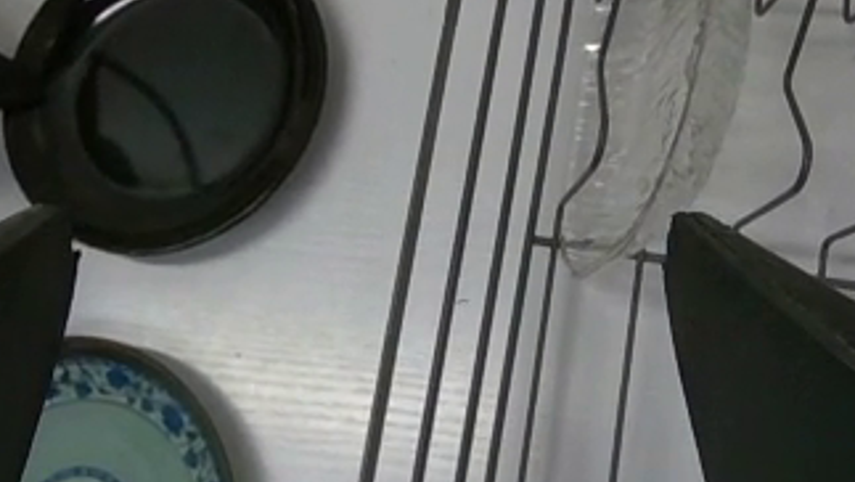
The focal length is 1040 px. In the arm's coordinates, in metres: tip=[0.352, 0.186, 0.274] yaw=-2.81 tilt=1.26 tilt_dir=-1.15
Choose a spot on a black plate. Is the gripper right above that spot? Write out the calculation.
Black plate: pixel (178, 56)
Spot straight below the gripper: (578, 405)
Gap right in the picture: about -0.166 m
Gap up in the picture: about 0.152 m
Picture right, in the arm's axes = (cos(yaw), sin(yaw)) = (cos(-2.81), sin(-2.81)) = (-0.946, -0.326)
Picture up, in the arm's axes = (-sin(yaw), cos(yaw)) = (0.326, -0.946)
Move = gap right * picture right + gap up * picture up = -0.166 * (-0.946, -0.326) + 0.152 * (0.326, -0.946) = (0.207, -0.090) m
New position = tip + move = (0.352, 0.186) + (0.207, -0.090) = (0.559, 0.096) m
Length of the move = sqrt(0.207^2 + (-0.090)^2) = 0.226 m
Lined up (within 0.02 m)? 0.226 >= 0.02, so no
